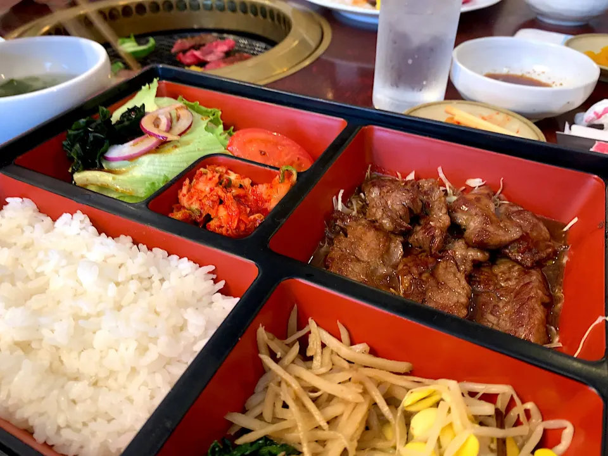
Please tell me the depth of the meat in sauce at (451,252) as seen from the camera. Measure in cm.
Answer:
Looks like 32.6 centimeters.
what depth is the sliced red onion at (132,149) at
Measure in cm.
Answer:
The depth is 37.1 centimeters.
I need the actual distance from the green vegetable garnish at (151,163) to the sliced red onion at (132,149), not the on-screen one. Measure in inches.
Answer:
Straight line: 0.6 inches.
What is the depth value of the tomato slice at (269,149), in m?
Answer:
The camera is 0.379 meters from the tomato slice at (269,149).
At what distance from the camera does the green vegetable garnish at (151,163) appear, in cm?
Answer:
Estimated at 36.6 centimeters.
